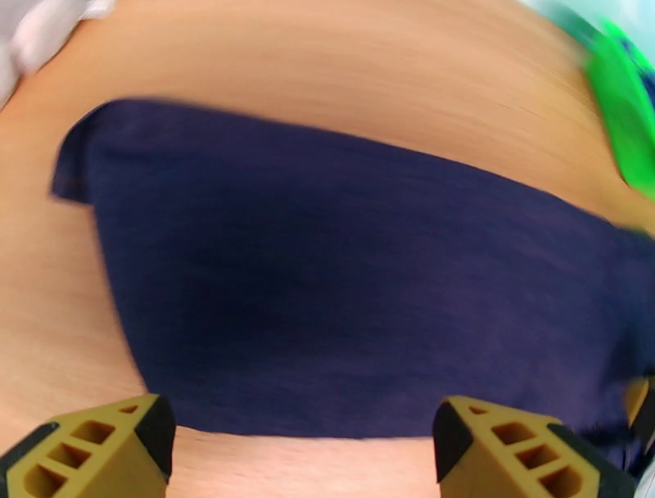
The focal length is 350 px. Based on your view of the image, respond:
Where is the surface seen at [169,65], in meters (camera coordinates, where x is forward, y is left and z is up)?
(0.200, 0.097, 0.131)

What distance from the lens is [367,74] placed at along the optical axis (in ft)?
0.725

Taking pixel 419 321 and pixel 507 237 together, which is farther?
pixel 507 237

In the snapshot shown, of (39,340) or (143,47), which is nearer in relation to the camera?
(39,340)

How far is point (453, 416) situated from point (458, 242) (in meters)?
0.148

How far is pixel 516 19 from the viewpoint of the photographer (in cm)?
28.7

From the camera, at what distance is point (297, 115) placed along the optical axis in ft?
0.675

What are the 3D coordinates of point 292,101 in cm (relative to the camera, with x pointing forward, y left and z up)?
(20.7, 1.0, 9.7)

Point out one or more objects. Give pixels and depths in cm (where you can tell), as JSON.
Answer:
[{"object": "trousers", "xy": [345, 287], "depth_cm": 18.8}, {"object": "basket", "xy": [627, 123]}]

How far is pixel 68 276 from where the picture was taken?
166 mm

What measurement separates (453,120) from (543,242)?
118 mm

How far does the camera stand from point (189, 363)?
0.168 m

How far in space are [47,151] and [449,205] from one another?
278 mm

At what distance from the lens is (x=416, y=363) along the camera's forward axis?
0.608 feet

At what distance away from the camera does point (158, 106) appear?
7.53 inches

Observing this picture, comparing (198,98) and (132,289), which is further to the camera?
(198,98)

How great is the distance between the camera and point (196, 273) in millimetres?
177

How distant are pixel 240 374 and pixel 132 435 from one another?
108 mm
